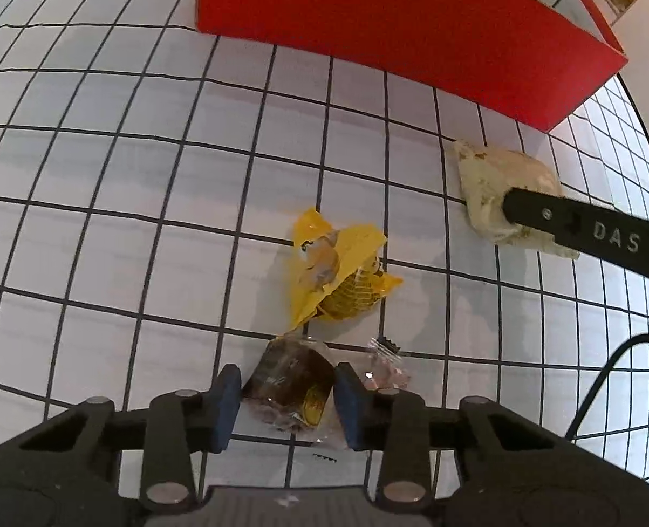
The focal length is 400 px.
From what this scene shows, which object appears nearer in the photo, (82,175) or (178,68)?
(82,175)

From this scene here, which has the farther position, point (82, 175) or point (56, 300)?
point (82, 175)

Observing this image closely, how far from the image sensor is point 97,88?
7.65 inches

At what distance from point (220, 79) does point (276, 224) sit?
100mm

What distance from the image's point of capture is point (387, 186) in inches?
8.78

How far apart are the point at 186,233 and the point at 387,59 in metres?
0.172

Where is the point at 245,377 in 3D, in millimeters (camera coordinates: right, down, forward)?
(-35, 51, 171)

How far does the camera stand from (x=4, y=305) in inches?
5.80

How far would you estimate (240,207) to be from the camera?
19.5 cm

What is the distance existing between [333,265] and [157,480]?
0.373 feet

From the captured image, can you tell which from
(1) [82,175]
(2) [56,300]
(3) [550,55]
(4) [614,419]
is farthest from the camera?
(4) [614,419]

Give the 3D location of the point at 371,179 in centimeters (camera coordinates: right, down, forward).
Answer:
(2.7, -4.7, 22.2)

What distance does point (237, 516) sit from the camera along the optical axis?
5.2 centimetres

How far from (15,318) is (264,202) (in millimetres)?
137

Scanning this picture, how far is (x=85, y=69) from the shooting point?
7.73 inches

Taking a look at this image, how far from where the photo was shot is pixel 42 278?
0.516 feet

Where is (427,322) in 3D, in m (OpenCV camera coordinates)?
(0.054, 0.030, 0.204)

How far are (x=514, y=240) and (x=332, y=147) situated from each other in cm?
11.7

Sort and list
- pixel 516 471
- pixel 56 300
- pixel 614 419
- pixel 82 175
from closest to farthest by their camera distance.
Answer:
pixel 516 471, pixel 56 300, pixel 82 175, pixel 614 419

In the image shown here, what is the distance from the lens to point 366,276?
169 millimetres

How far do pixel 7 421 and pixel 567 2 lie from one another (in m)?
0.468

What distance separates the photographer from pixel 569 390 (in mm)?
220
